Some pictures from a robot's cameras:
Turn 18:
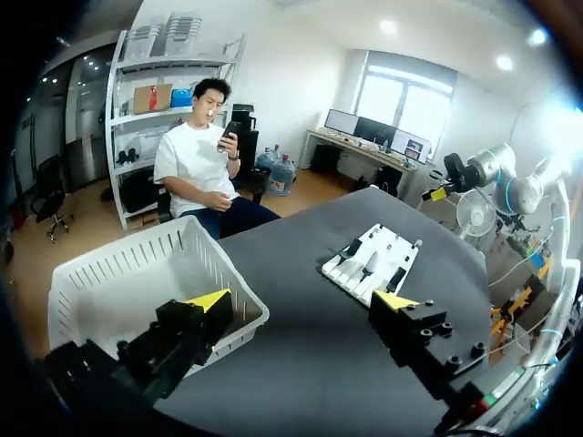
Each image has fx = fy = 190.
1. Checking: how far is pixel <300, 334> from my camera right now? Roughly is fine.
The depth of pixel <300, 334> is 0.25 m.
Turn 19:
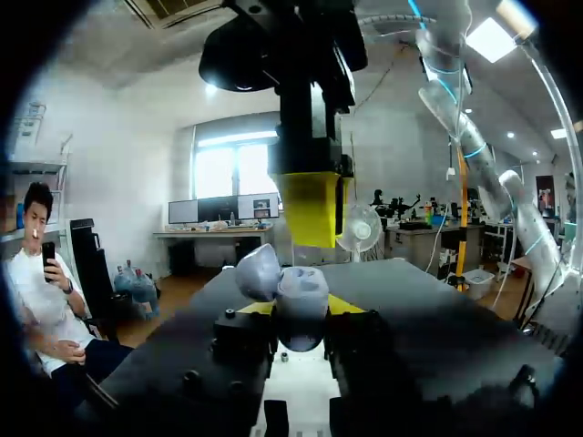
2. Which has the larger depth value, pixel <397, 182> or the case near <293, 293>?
Comparing pixel <397, 182> with the case near <293, 293>, the object at greater depth is pixel <397, 182>.
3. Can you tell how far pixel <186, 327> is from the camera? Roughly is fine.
Relative to the camera, pixel <186, 327> sits at a depth of 0.29 m.
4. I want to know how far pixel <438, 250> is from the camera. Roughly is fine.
Pixel <438, 250> lies at roughly 1.39 m from the camera.
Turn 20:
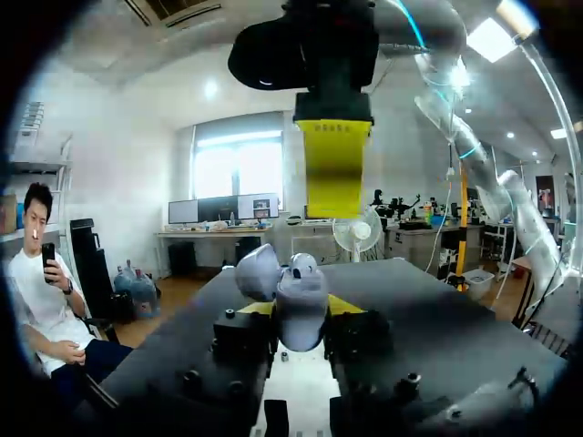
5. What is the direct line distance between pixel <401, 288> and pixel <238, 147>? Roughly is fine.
In the real scene, pixel <401, 288> and pixel <238, 147> are separated by 3.10 m, point to point.
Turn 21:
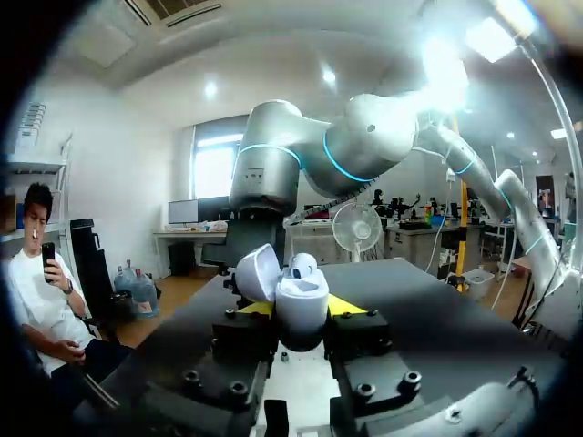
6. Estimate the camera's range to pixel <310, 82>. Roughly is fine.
The range from the camera to pixel <310, 82> is 2.04 m.
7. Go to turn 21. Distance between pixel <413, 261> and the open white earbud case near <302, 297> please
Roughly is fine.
The Euclidean distance from pixel <413, 261> to the open white earbud case near <302, 297> measures 1.59 m.
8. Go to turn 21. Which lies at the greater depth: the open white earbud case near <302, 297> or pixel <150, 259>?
Checking the open white earbud case near <302, 297> against pixel <150, 259>, the farther from the camera turns out to be pixel <150, 259>.
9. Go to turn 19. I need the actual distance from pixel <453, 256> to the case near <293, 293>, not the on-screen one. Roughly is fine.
The distance from pixel <453, 256> to the case near <293, 293> is 1.82 m.
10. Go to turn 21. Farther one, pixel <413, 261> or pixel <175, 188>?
Of pixel <413, 261> and pixel <175, 188>, the one farther from the camera is pixel <175, 188>.
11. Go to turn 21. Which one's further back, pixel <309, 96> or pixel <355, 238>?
As for pixel <309, 96> and pixel <355, 238>, the farther away is pixel <309, 96>.
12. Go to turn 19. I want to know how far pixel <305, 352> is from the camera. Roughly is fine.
From the lens, pixel <305, 352> is about 0.23 m away.
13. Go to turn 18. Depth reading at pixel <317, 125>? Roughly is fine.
Measured from the camera, pixel <317, 125> is 2.97 m away.
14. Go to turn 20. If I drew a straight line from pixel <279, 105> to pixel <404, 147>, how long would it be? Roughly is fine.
The actual distance between pixel <279, 105> and pixel <404, 147> is close to 2.09 m.
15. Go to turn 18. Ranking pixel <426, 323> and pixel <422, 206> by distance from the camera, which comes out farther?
For pixel <426, 323> versus pixel <422, 206>, the deeper object is pixel <422, 206>.
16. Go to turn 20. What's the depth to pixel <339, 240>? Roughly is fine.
The distance between the lens and pixel <339, 240> is 1.28 m.
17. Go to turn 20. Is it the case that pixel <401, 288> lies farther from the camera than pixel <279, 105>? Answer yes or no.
No
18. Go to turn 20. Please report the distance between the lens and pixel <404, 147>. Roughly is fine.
The camera is separated from pixel <404, 147> by 2.62 m.
